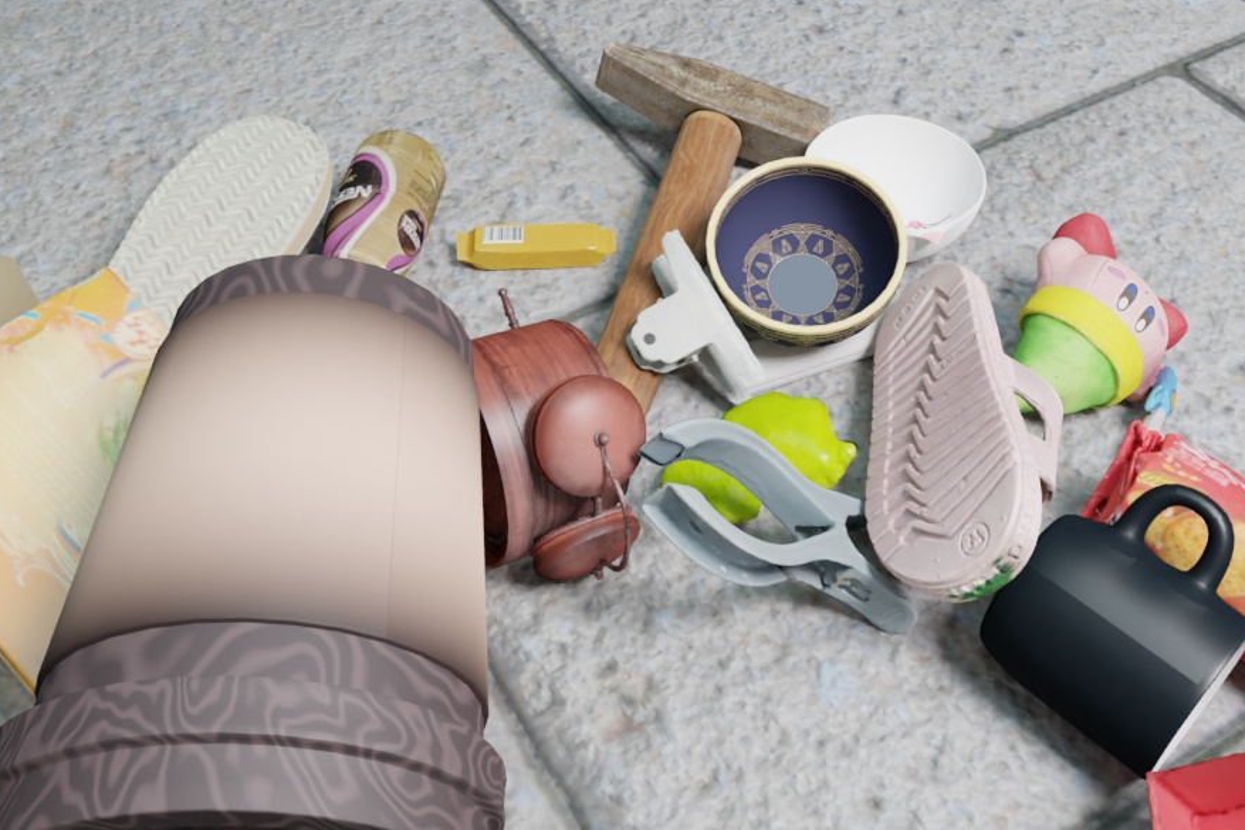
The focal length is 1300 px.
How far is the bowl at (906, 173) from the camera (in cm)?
83.1
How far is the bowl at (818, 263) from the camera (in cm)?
75.5
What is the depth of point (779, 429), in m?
0.678
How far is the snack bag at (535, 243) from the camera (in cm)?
81.6
